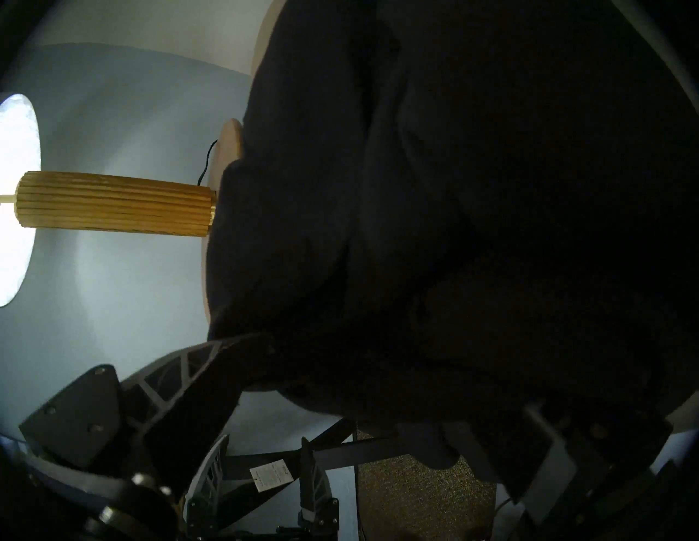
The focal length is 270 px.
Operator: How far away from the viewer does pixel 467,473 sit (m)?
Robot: Approx. 0.703 m
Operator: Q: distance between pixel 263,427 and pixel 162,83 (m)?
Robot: Approx. 1.405 m
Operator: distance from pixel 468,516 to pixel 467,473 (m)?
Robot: Approx. 0.162 m
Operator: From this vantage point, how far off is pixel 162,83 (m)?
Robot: Approx. 0.894 m
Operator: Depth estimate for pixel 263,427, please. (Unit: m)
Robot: Approx. 0.945 m
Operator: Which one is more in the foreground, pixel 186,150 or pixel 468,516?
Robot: Pixel 468,516
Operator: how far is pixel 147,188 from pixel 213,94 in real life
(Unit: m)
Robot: Approx. 0.781 m
